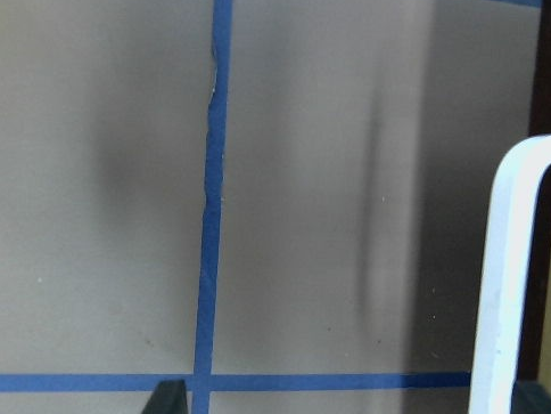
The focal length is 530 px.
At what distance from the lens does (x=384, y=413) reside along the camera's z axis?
1.079 ft

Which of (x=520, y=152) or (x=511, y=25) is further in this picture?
(x=511, y=25)

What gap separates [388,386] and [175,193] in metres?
0.176

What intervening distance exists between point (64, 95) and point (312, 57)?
135mm

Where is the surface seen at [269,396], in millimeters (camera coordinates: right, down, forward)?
(-4, 113, 316)

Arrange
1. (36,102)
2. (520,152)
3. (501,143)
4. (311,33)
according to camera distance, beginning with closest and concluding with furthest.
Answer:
(520,152) → (36,102) → (311,33) → (501,143)

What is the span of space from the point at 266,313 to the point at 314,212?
0.065 m

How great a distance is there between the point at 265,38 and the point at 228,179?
0.081 metres

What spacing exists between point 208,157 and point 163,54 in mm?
60

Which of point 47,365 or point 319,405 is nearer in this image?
point 47,365

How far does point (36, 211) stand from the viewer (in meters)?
0.288

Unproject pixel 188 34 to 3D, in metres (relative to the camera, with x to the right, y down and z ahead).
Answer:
(-0.047, -0.092, 0.292)

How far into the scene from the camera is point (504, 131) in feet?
1.070

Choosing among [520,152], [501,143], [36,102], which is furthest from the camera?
[501,143]

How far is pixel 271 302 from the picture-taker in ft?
1.024

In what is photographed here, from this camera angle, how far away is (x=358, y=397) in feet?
1.066

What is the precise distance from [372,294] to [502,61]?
16.4 centimetres

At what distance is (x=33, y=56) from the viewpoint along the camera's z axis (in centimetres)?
28.0

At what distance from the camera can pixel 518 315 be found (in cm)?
16.3

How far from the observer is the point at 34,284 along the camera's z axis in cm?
29.1

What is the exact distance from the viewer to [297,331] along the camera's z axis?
0.316m

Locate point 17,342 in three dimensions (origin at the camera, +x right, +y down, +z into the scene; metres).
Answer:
(-0.140, 0.074, 0.293)

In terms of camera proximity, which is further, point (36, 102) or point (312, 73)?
point (312, 73)
